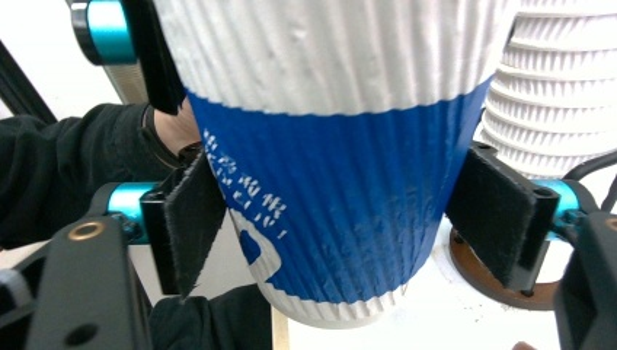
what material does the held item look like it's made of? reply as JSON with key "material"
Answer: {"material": "ribbed paper or cardboard"}
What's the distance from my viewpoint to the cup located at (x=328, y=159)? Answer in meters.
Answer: Roughly 0.069 m
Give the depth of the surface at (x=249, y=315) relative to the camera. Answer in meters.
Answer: Roughly 0.368 m
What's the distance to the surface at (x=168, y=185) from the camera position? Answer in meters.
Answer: Roughly 0.082 m
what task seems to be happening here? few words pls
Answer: picking up or stacking cups
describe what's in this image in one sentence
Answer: A gripper with black padded fingers holds a blue and white ribbed cup, with a stack of white ribbed cups on the right and a person's dark-sleeved arm on the left.
